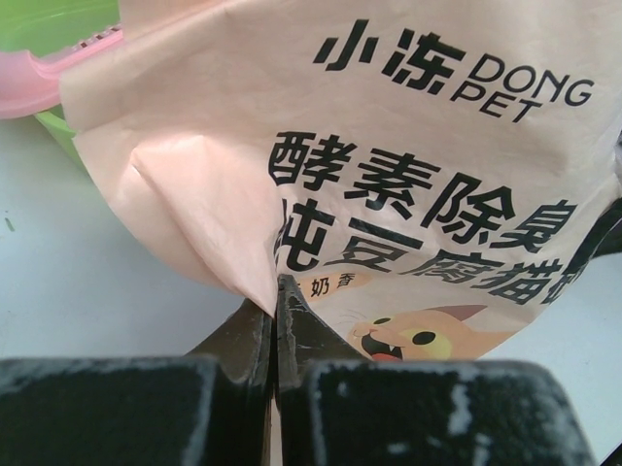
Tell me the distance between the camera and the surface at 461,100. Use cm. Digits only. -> 11.3
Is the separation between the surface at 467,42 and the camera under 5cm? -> No
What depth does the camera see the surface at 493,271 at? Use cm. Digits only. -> 15.4
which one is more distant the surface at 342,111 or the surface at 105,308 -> surface at 105,308
